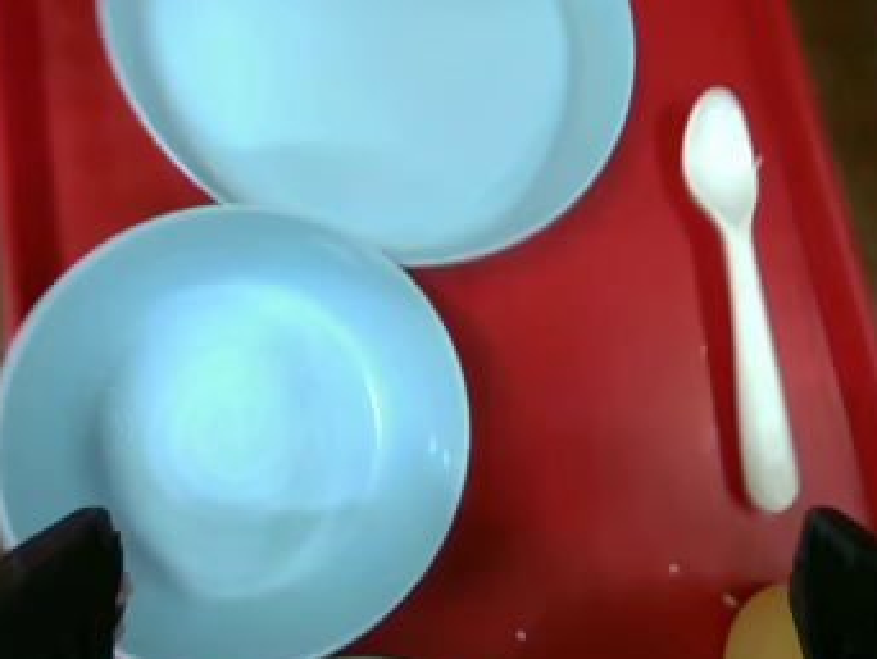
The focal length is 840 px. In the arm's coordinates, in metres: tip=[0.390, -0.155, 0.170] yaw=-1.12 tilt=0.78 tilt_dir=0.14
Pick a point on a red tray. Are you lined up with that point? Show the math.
Red tray: pixel (609, 544)
Spot straight below the gripper: (299, 514)
Error right in the picture ≈ 0.105 m
Error up in the picture ≈ -0.011 m
Picture right, in the arm's axes = (cos(yaw), sin(yaw)) = (cos(-1.12), sin(-1.12)) = (0.436, -0.900)
Picture up, in the arm's axes = (-sin(yaw), cos(yaw)) = (0.900, 0.436)
Move = error right * picture right + error up * picture up = 0.105 * (0.436, -0.900) + (-0.011) * (0.900, 0.436) = (0.036, -0.099) m
Goal = tip + move = (0.390, -0.155) + (0.036, -0.099) = (0.426, -0.254) m
Distance to move = sqrt(0.036^2 + (-0.099)^2) = 0.105 m
Lined up (within 0.02 m)? 0.105 >= 0.02, so no
